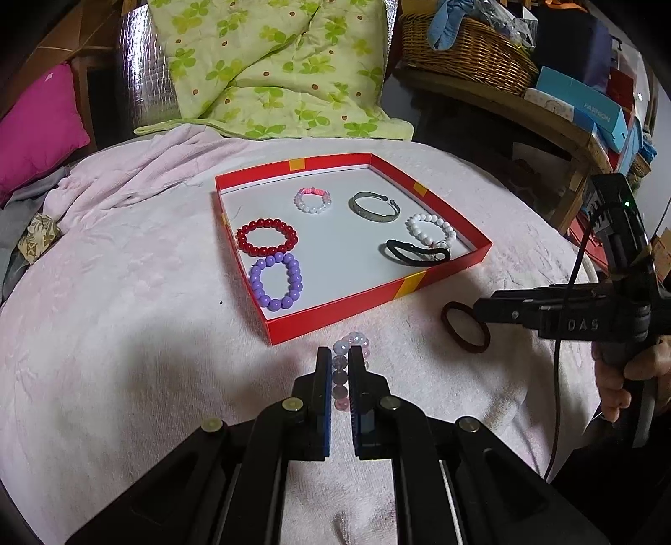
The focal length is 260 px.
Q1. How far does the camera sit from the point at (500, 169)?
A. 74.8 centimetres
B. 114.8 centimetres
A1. A

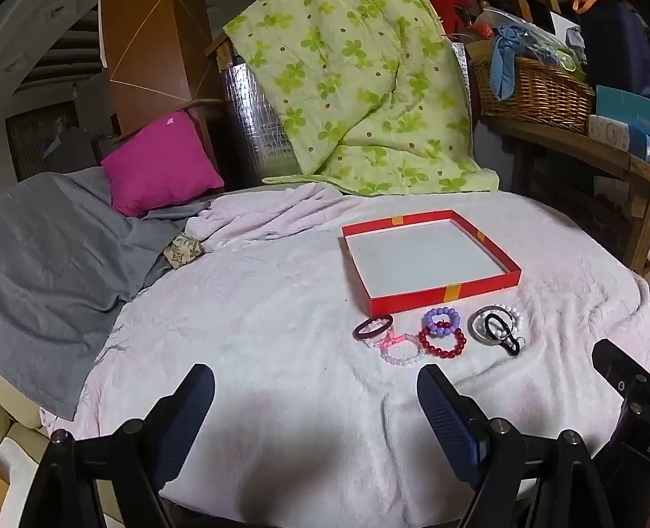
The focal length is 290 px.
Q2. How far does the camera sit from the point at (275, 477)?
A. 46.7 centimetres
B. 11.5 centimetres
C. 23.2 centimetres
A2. C

